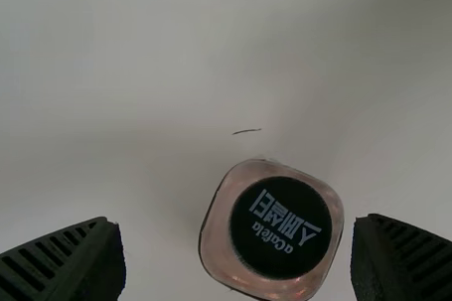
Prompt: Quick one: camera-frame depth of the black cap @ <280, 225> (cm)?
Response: approx. 14.9cm

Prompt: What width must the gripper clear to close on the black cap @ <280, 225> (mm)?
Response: approx. 39mm

